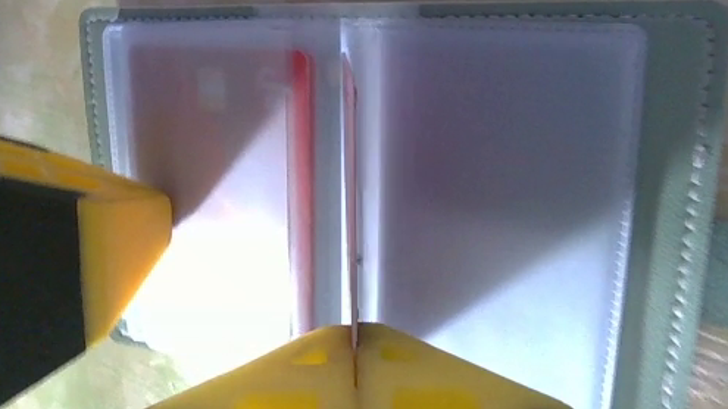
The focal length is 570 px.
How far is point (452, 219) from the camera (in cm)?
12.2
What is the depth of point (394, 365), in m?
0.076
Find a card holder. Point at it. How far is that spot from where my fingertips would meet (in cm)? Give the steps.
Where the fingertips would meet: at (354, 354), depth: about 9.3 cm
Card holder: at (521, 166), depth: about 11.5 cm
Ahead = object depth - fingertip depth = 11.5 - 9.3 = 2.2 cm
Right of the fingertips: about 3.4 cm
Down from the fingertips: about -2.9 cm
Straight-line distance = sqrt(ahead^2 + right^2 + down^2) = sqrt(2.2^2 + 3.4^2 + (-2.9)^2) = 5.0 cm
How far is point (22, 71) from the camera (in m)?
0.189
